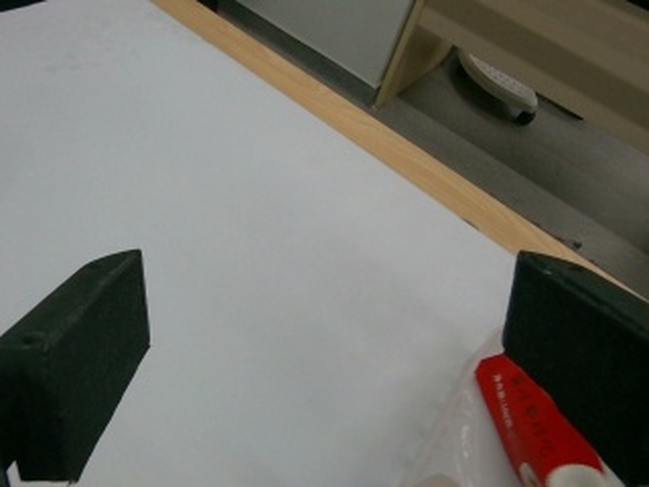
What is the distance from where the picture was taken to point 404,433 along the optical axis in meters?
0.308

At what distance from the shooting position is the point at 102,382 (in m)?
0.075

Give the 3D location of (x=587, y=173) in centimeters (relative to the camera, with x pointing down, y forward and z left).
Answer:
(-26.1, 171.6, -97.0)

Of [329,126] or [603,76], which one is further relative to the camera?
[603,76]

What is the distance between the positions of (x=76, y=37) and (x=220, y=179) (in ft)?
0.871

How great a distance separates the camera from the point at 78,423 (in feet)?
0.222

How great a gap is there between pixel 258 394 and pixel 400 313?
0.447ft

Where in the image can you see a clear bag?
(465, 445)

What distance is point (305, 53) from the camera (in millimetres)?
1647

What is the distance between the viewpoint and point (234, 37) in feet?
1.930

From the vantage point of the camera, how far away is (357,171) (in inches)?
18.06

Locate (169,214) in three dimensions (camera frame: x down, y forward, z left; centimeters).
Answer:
(-2.5, 36.3, 13.1)

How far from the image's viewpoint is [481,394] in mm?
343

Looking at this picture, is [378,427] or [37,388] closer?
[37,388]

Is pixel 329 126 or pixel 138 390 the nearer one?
pixel 138 390

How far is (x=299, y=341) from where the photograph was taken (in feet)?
1.068

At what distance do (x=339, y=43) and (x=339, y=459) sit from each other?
1530 mm

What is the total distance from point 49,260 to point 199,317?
0.119 metres
